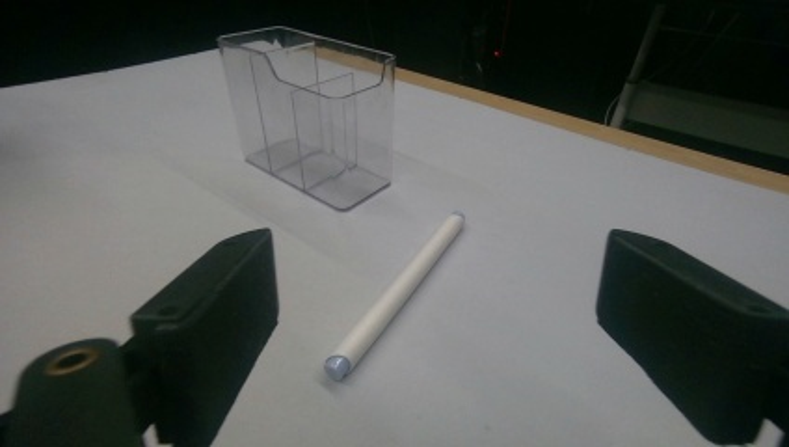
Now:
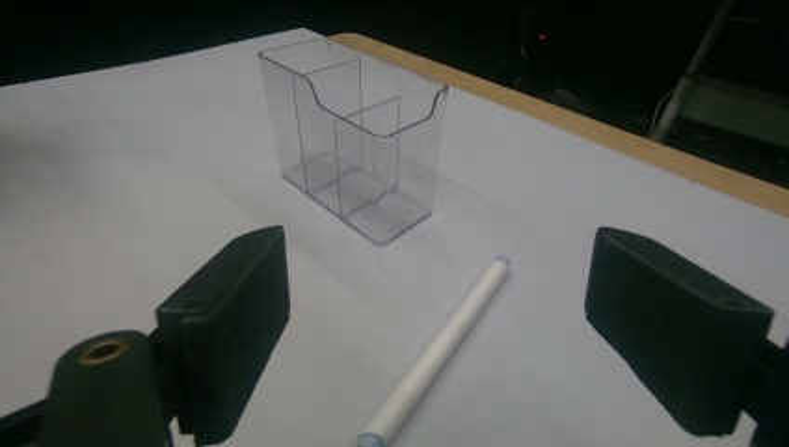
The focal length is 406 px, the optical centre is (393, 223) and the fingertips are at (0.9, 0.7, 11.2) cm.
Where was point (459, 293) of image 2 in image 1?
[418, 245]
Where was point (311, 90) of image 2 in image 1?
[269, 65]
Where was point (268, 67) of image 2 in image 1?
[228, 54]
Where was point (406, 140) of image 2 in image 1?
[361, 106]
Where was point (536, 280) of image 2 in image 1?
[491, 231]
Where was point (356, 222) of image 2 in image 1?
[318, 194]
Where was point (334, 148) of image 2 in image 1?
[295, 134]
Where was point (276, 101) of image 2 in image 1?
[236, 84]
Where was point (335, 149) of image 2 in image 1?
[297, 135]
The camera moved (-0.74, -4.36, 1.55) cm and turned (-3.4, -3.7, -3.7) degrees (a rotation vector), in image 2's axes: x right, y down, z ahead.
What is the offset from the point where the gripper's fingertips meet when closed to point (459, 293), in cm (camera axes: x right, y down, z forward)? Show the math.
In image 1: (418, 245)
Lens distortion: small
Without the rotation = (418, 245) rotated by (3.4, 3.7, 3.7) degrees = (444, 223)
Disparity in y = 223 - 293 = -70 px
Pixels from centre = 223 - 223 = 0 px
Depth = (focal length * move down - pixels from centre * move ahead) / disparity = (406 * (-4.36) - 0 * 1.55) / (-70) = (-1770.16 - 0) / (-70) = -1770.16 / (-70) = 25.3 cm
Right of the camera = (x - centre x) * depth / focal length = (459 - 393) * 25.3 / 406 = 4.1 cm
Down from the camera = (y - centre y) * depth / focal length = (293 - 223) * 25.3 / 406 = 4.4 cm
Offset = (right, down, depth) - fingertips = (4.1, 4.4, 25.3) - (0.9, 0.7, 11.2) = (3.2, 3.7, 14.1) cm
Would closing now pinch that exact spot? no
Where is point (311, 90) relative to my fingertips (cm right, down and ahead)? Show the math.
In image 1: (269, 65)
Lens distortion: small
Without the rotation = (269, 65) rotated by (3.4, 3.7, 3.7) degrees = (306, 33)
Disparity in y = 33 - 90 = -57 px
Pixels from centre = 33 - 223 = -190 px
Depth = (focal length * move down - pixels from centre * move ahead) / disparity = (406 * (-4.36) - (-190) * 1.55) / (-57) = (-1770.16 - (-294.5)) / (-57) = -1475.66 / (-57) = 25.9 cm
Right of the camera = (x - centre x) * depth / focal length = (311 - 393) * 25.9 / 406 = -5.2 cm
Down from the camera = (y - centre y) * depth / focal length = (90 - 223) * 25.9 / 406 = -8.5 cm
Offset = (right, down, depth) - fingertips = (-5.2, -8.5, 25.9) - (0.9, 0.7, 11.2) = (-6.1, -9.2, 14.7) cm
Would closing now pinch that exact spot? no
